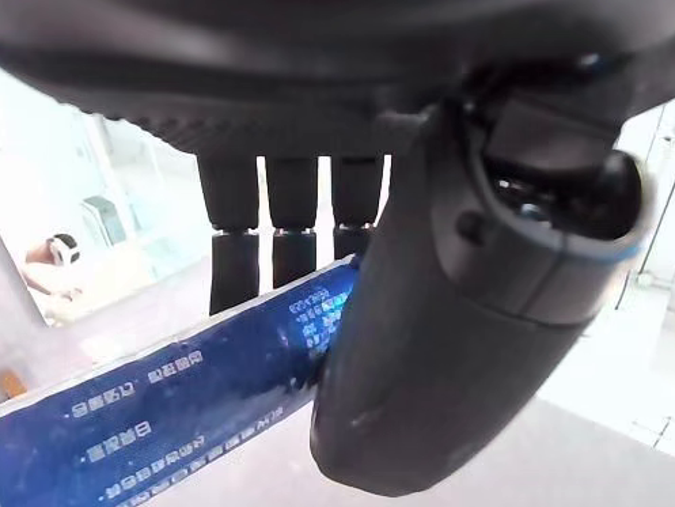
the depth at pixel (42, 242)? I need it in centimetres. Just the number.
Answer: 52.2
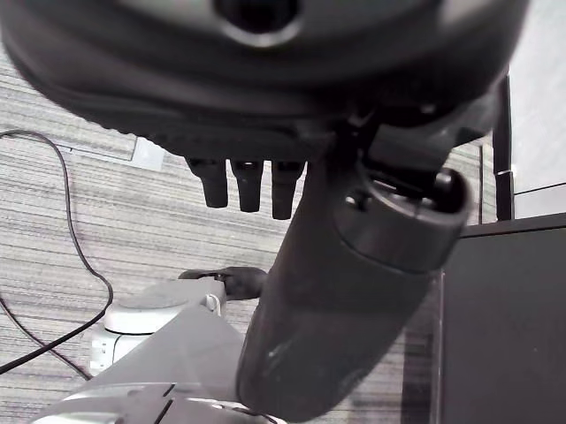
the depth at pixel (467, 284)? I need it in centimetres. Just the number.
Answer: 40.2
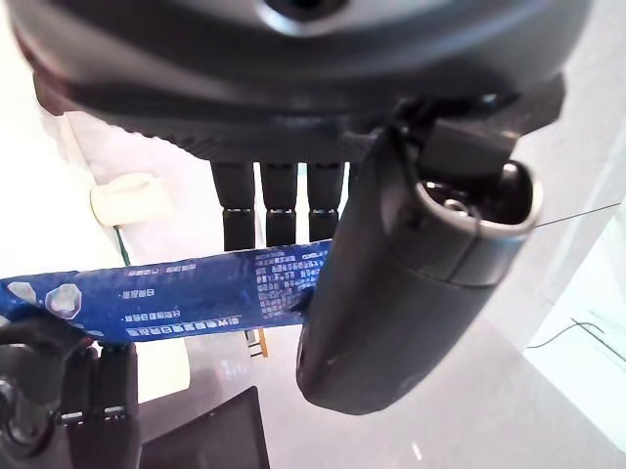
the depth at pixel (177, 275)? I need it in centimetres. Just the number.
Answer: 11.4
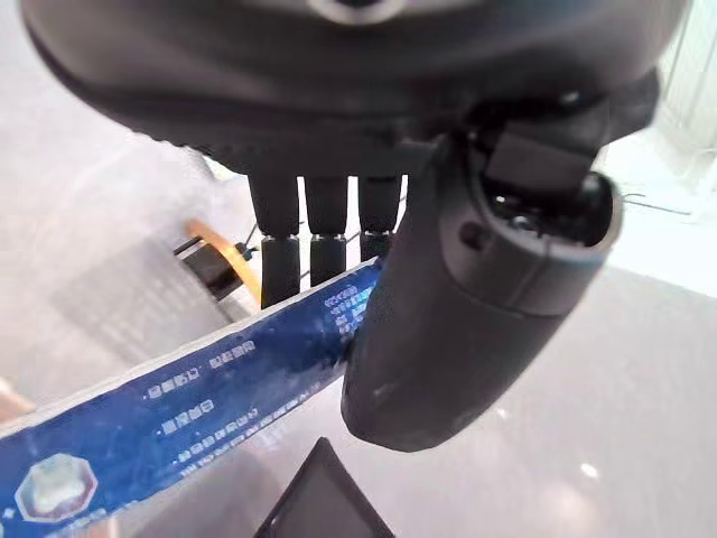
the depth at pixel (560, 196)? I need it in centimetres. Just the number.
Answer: 4.8
